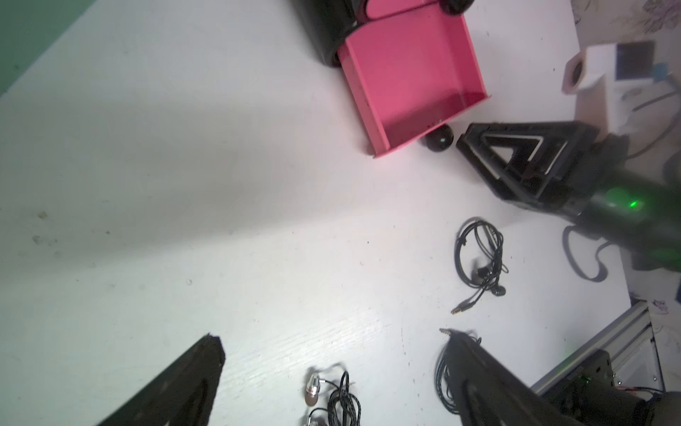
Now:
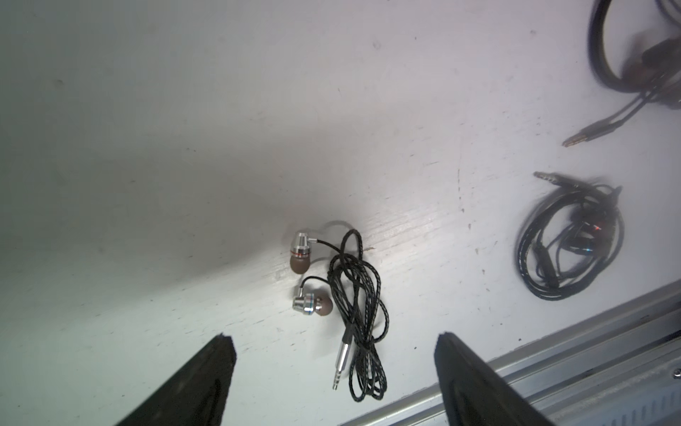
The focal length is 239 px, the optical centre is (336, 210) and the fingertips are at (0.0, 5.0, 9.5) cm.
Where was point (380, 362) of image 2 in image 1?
out of view
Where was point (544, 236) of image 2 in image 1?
[448, 368]
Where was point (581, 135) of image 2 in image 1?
[459, 308]
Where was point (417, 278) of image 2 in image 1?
[380, 403]
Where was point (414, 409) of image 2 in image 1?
out of view
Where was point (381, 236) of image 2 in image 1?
[359, 372]
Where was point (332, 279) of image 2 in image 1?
[330, 408]
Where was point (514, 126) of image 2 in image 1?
[427, 303]
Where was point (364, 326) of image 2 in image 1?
out of view
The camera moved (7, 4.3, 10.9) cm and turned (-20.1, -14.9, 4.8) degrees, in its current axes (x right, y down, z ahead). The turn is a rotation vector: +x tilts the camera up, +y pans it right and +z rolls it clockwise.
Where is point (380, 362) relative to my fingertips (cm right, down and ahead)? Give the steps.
Same point in image 1: out of view, so can't triangulate
Depth ≈ 15.5 cm
Right of the camera ≈ 2.8 cm
Down from the camera ≈ 9.3 cm
From the fingertips = (right, down, depth) − fingertips = (2.8, 9.3, 15.5) − (0.0, 5.0, 9.5) = (2.8, 4.3, 6.0) cm
Between the fingers? no
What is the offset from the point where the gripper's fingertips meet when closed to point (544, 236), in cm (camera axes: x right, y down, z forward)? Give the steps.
Same point in image 1: (448, 368)
Lens distortion: small, but non-square pixels can throw off triangulation
Depth ≈ 16.8 cm
Right of the camera ≈ 14.7 cm
Down from the camera ≈ 1.7 cm
From the fingertips = (right, down, depth) − fingertips = (14.7, 1.7, 16.8) − (0.0, 5.0, 9.5) = (14.7, -3.3, 7.3) cm
Between the fingers? no
